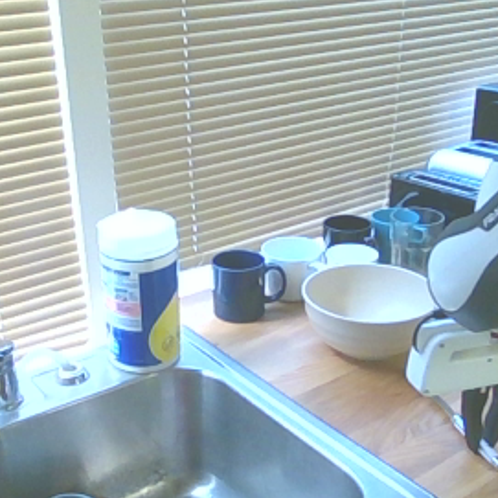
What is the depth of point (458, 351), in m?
0.766
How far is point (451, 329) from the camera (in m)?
0.759
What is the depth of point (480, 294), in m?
0.604
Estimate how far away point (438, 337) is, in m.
0.752
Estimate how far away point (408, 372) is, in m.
0.788
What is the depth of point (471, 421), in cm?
81.5
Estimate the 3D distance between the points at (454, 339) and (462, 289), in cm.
15.7
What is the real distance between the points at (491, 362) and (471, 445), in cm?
11.4
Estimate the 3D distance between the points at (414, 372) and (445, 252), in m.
0.191
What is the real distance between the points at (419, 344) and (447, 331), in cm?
3.1
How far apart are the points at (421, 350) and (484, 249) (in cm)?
19.9
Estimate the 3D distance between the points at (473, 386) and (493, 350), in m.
0.046
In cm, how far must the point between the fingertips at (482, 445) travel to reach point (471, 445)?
2.7
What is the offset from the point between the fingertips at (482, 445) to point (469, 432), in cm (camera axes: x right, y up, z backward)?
-2.5, 2.0, 2.3
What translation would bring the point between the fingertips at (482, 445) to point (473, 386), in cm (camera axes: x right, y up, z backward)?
-3.6, 7.9, 6.0
